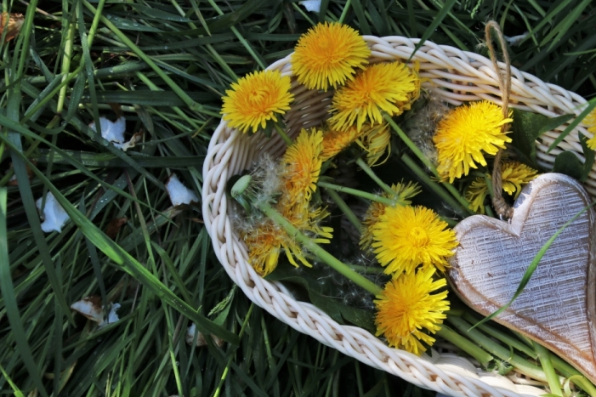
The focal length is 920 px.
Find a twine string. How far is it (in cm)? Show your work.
Position in the image: (505, 110)
Edges: (493, 20), (503, 219)
Span in pixels = sqrt((503 - 493)**2 + (219 - 20)**2) = 199 px
Physical span ~ 9.7 cm
Depth = focal length * physical span / span in pixels = 920 * 9.7 / 199 = 44.8 cm
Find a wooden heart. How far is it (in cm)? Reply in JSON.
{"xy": [552, 279], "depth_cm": 44.6}
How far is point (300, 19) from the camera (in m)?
0.525
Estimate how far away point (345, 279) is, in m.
0.467
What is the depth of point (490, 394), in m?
0.416
